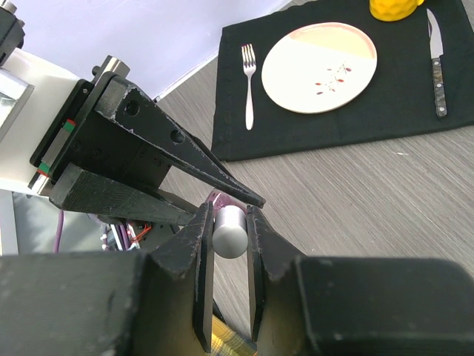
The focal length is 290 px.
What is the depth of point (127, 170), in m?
0.181
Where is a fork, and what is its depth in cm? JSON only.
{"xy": [247, 50], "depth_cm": 61.3}
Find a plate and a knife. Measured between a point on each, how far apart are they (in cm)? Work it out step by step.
Plate: at (323, 63), depth: about 54.3 cm
Knife: at (433, 27), depth: about 50.0 cm
Difference across the image: about 18.6 cm
Depth difference = 54.3 - 50.0 = 4.3 cm
Total distance = sqrt(difference across the image^2 + depth difference^2) = sqrt(18.6^2 + 4.3^2) = 19.1 cm
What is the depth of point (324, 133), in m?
0.491
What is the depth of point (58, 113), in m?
0.138
